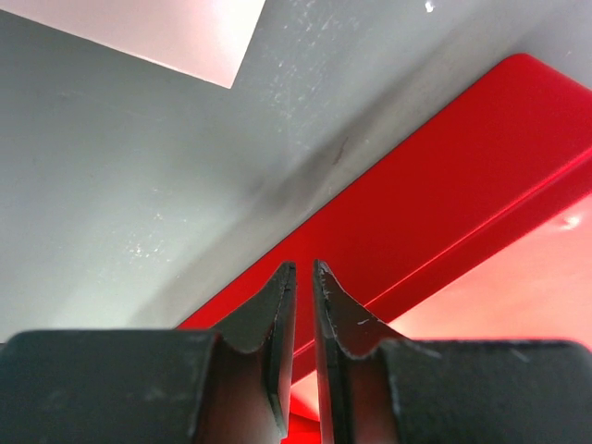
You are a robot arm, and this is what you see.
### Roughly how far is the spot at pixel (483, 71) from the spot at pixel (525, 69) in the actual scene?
1.6 cm.

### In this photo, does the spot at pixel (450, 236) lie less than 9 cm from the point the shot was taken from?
No.

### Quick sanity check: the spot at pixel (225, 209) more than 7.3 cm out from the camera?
Yes.

